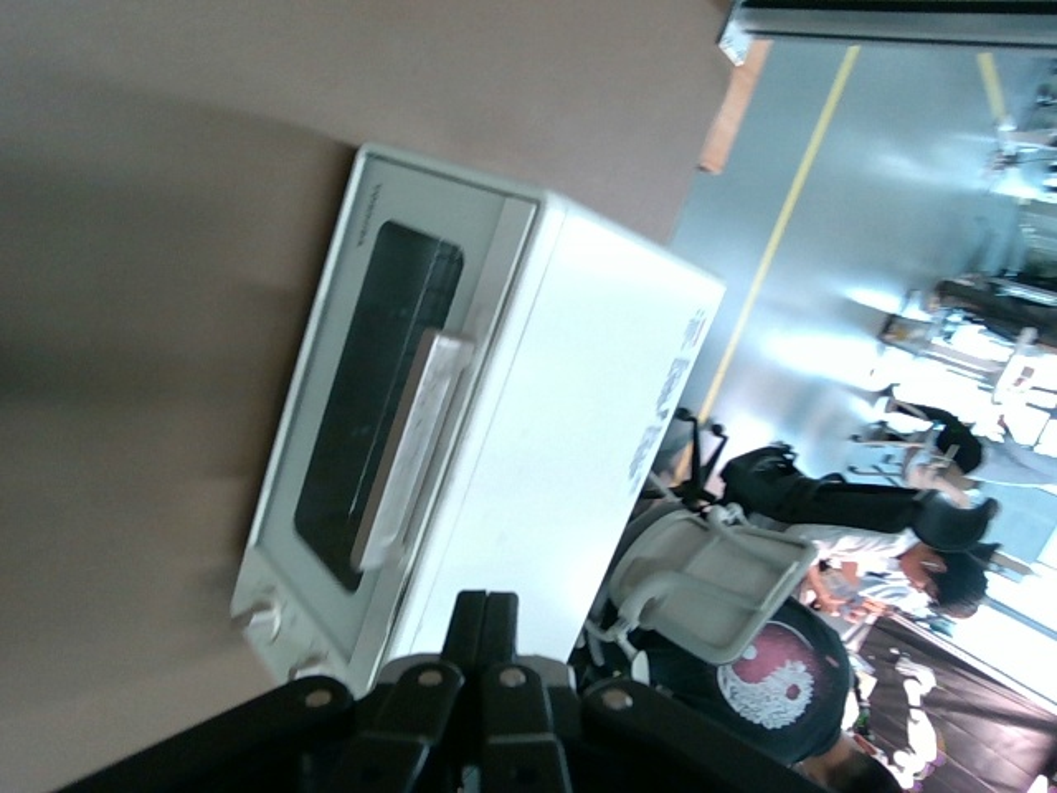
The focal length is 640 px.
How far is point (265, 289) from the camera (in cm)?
43.4
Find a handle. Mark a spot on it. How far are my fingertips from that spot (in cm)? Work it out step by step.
Where the fingertips would meet: at (495, 616), depth: about 15.5 cm
Handle: at (441, 356), depth: about 31.4 cm
Ahead = object depth - fingertip depth = 31.4 - 15.5 = 15.9 cm
Right of the fingertips: about -3.7 cm
Down from the fingertips: about -7.4 cm
Distance = sqrt(ahead^2 + right^2 + down^2) = sqrt(15.9^2 + (-3.7)^2 + (-7.4)^2) = 17.9 cm
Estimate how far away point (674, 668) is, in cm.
150.9
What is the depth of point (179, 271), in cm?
39.1
